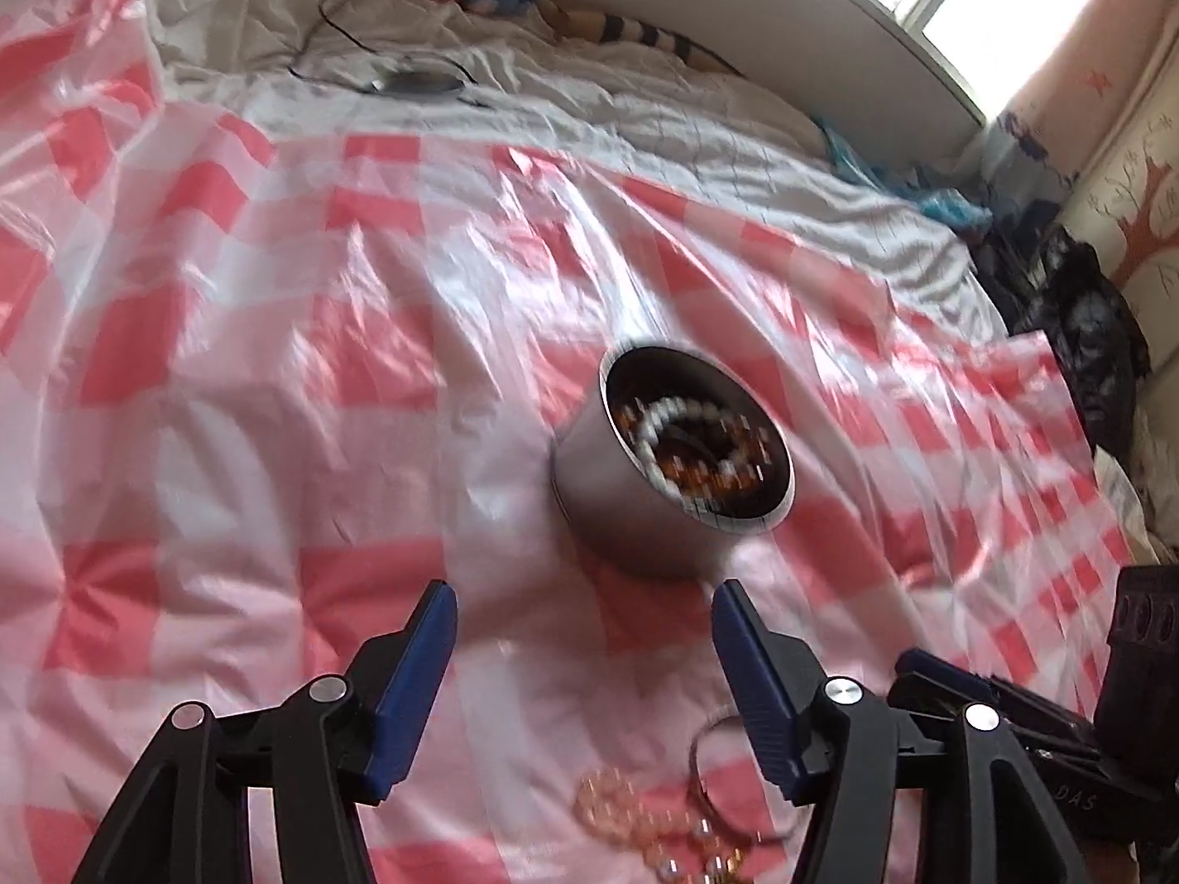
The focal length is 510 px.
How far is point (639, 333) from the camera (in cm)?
29.9
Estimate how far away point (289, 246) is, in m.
0.210
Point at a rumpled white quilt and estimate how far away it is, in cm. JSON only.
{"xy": [585, 112], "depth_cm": 53.1}
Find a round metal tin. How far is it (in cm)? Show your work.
Pixel: (635, 502)
Endpoints: (580, 409), (769, 529)
Size in the image = sqrt((769 - 580)**2 + (529 - 409)**2) = 224 px
Physical size ~ 8.8 cm
Distance = focal length * physical size / size in the image = 510 * 8.8 / 224 = 20.0 cm
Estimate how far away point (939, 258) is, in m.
0.724
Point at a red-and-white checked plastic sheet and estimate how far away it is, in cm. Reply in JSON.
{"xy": [254, 386], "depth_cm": 16.2}
